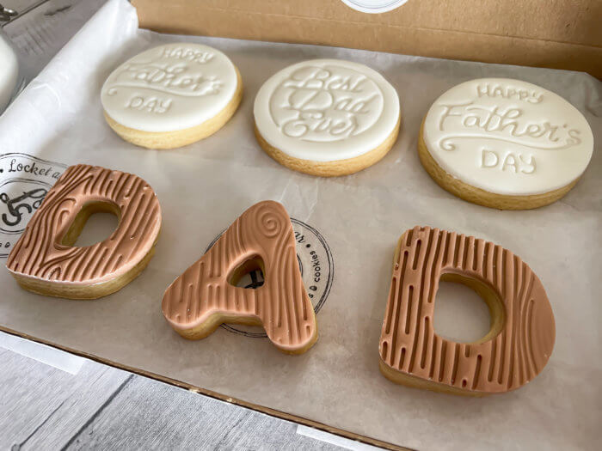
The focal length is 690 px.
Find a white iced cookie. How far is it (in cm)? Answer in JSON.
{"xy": [504, 143], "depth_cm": 27.5}
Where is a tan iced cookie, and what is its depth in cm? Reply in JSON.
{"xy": [503, 299], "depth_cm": 23.7}
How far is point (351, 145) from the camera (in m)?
0.278
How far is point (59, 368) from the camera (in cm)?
26.7
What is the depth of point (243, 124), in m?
0.310
